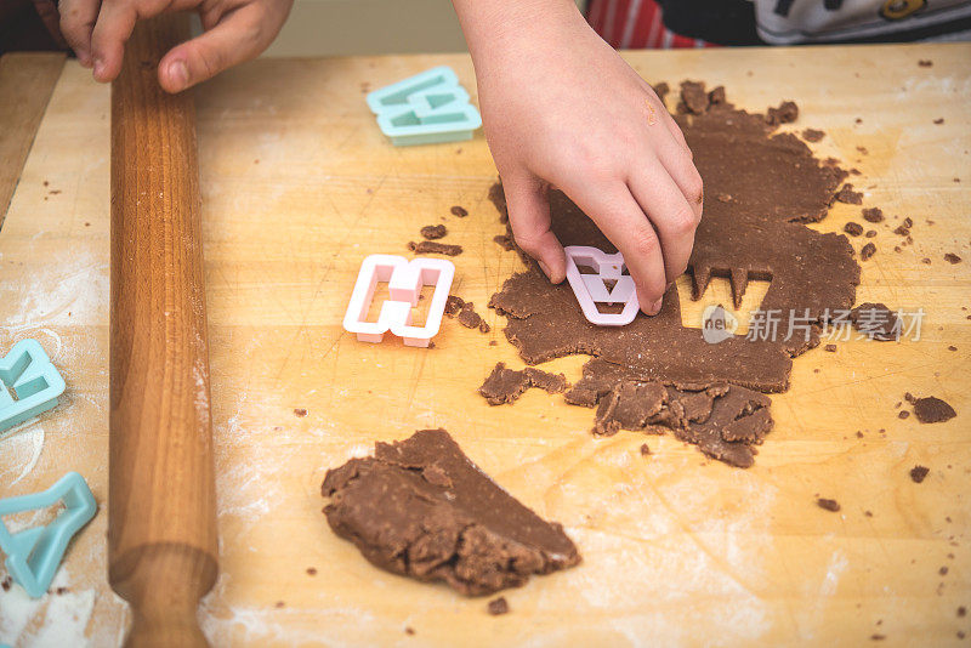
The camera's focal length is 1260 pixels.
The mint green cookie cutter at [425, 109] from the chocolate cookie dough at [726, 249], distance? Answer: ~0.154 m
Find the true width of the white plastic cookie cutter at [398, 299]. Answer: ~0.040 m
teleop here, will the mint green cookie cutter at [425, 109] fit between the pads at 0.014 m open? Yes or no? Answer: no
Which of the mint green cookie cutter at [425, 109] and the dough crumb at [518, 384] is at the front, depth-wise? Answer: the dough crumb
